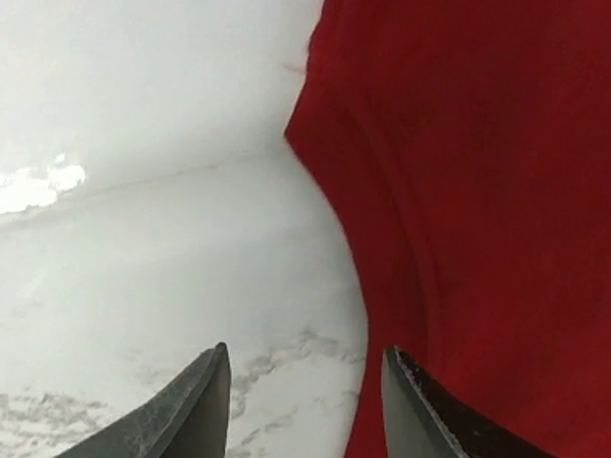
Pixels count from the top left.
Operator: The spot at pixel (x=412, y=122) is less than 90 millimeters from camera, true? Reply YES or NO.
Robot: NO.
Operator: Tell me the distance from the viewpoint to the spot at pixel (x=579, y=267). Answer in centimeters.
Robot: It's roughly 18.9 centimeters from the lens.
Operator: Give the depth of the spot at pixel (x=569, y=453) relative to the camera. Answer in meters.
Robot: Around 0.207 meters.
